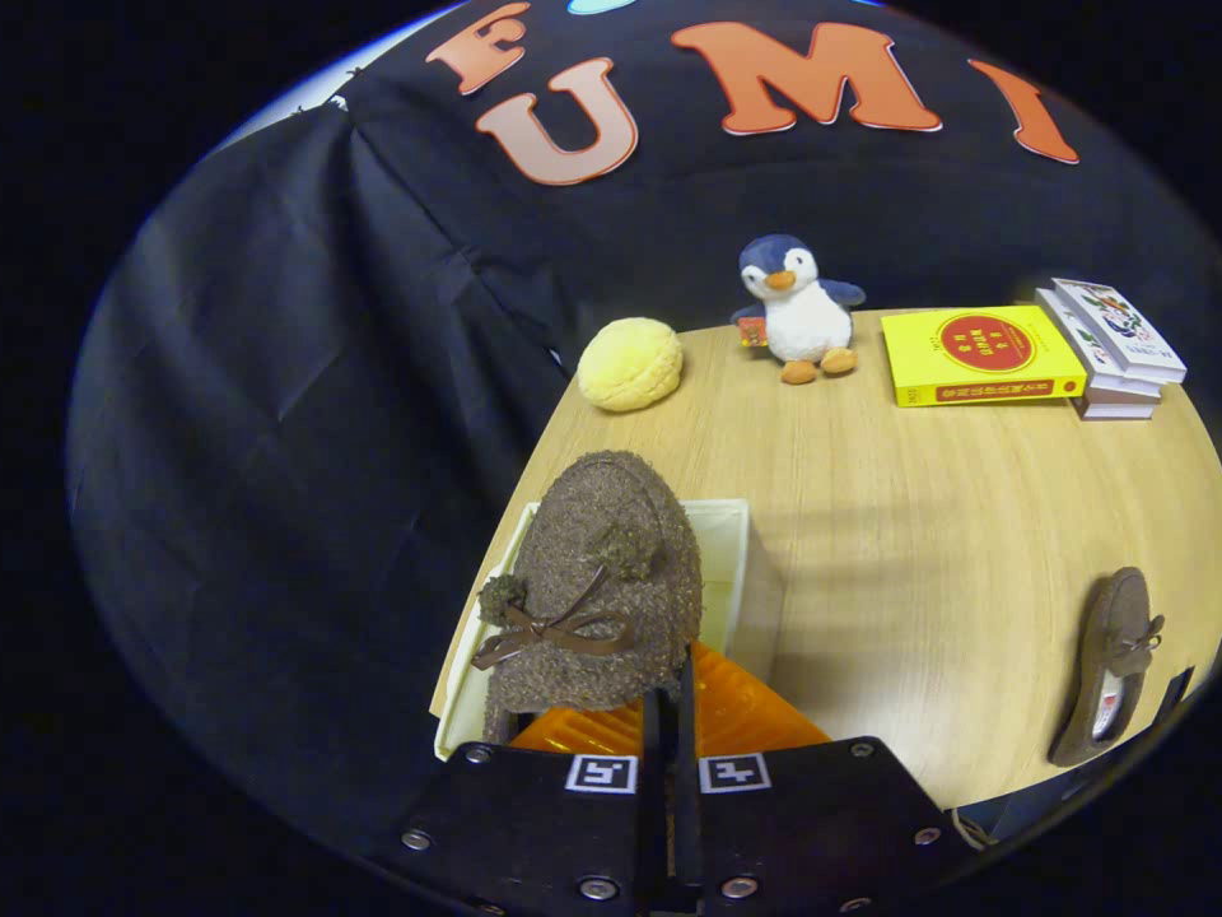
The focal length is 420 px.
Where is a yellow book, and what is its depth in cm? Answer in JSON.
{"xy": [974, 354], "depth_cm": 39.8}
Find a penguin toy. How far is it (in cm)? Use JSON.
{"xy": [803, 301], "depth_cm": 47.6}
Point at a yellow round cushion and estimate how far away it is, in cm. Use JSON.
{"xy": [629, 371], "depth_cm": 55.8}
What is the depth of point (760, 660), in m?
0.285
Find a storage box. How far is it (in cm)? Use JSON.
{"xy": [741, 581], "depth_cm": 23.1}
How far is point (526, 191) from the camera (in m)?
0.626
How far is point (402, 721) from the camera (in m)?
0.576
